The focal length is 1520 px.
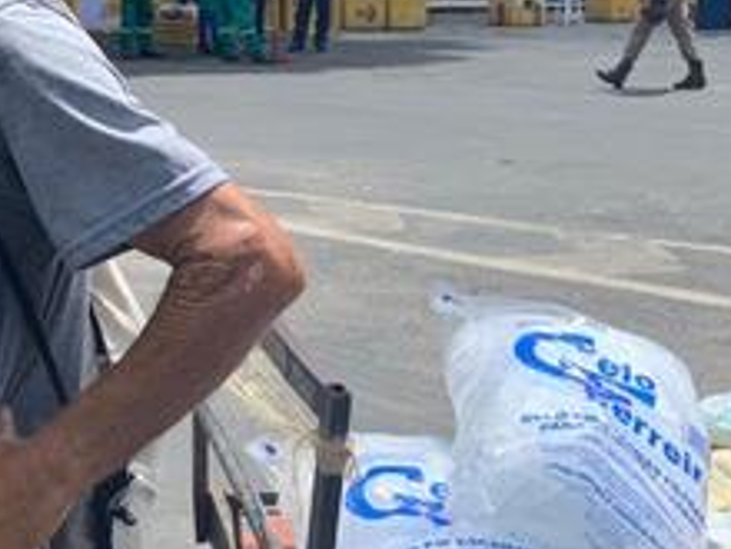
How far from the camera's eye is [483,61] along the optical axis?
18.4 metres

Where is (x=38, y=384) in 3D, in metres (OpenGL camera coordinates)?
(-0.35, -0.12, -1.67)

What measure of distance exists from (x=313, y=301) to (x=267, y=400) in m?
4.23

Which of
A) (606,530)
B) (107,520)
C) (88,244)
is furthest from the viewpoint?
(606,530)

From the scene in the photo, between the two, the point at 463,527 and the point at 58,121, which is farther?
the point at 463,527

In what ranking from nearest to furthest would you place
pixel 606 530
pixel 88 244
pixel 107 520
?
pixel 88 244
pixel 107 520
pixel 606 530

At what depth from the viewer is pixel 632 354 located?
2.43 m

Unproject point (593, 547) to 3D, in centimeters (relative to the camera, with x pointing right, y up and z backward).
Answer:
(33, -39, -217)

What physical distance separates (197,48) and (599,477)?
1644 cm

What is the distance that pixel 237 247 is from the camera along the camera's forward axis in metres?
1.52

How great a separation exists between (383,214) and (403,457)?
585cm

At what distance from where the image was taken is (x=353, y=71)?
16.4 m

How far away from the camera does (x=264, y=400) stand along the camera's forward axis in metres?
2.33

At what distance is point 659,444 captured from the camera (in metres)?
2.28

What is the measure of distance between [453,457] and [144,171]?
101 centimetres

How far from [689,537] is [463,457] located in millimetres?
355

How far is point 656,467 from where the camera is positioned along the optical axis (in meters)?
2.25

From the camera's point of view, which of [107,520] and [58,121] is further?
[107,520]

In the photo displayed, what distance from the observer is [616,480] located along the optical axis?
7.17 ft

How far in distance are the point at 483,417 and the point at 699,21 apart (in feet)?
80.9

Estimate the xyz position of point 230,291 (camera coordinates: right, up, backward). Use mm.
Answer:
(-133, -16, -1516)

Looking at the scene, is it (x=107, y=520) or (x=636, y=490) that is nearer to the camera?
(x=107, y=520)

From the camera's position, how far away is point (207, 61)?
1724cm
